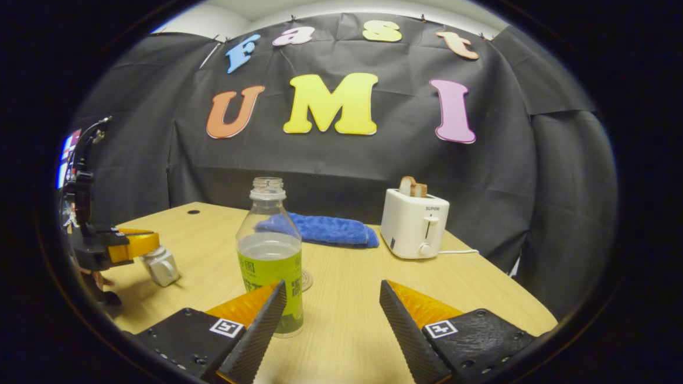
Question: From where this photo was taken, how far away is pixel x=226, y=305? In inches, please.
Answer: 3.2

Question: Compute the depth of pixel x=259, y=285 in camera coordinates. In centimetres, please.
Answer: 13.6

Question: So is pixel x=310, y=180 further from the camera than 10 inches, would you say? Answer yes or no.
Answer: Yes.

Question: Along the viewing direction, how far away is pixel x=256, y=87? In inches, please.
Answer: 27.7

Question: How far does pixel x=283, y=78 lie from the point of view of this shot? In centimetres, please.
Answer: 67.7

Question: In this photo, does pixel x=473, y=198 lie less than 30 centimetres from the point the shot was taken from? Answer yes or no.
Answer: No.

